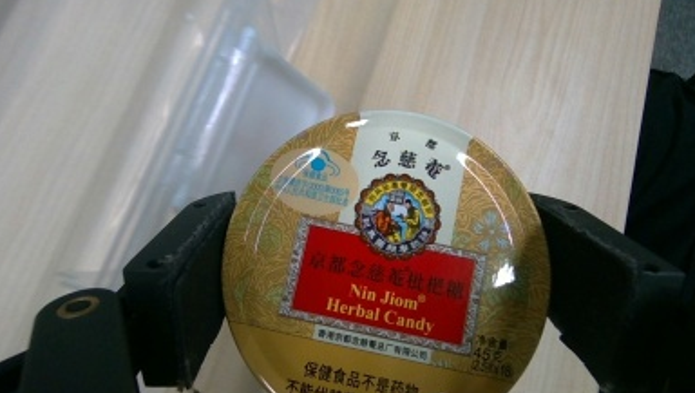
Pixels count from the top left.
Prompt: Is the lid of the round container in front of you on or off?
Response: The lid is on, so the container looks closed.

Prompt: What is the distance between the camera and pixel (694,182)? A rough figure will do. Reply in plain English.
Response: About 290 millimeters.

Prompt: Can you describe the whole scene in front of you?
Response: A round gold tin with a red label reading 'Nin Jiom Herbal Candy' sits between two black gripper fingers. Behind it is a pale wood-grain surface with some clear plastic packaging on the left. Something black is visible at the right edge.

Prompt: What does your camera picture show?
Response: It shows a round gold tin of herbal candy between black gripper jaws, over a pale wooden surface with clear plastic at the left.

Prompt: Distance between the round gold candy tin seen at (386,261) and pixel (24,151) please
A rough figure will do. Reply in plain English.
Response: The distance is about 239 millimeters.

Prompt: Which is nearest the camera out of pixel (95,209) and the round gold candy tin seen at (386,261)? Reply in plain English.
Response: The round gold candy tin seen at (386,261) is closer.

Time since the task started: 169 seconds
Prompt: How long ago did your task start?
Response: Your task started 169 seconds ago.

